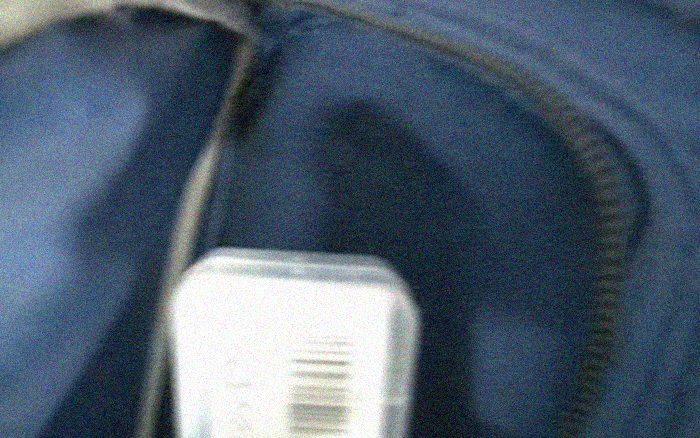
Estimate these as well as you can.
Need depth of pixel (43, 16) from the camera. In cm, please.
The picture puts pixel (43, 16) at a depth of 5.1 cm.
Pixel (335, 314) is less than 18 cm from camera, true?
Yes.
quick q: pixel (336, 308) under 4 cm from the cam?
No.
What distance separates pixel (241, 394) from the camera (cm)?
Pixel (241, 394) appears at a camera distance of 7.2 cm.
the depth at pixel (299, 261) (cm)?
By my estimate, pixel (299, 261) is 7.5 cm from the camera.
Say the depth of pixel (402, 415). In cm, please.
Pixel (402, 415) lies at roughly 7.5 cm from the camera.
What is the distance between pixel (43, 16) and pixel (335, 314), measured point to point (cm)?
Going straight from pixel (43, 16) to pixel (335, 314) covers 5.7 cm.
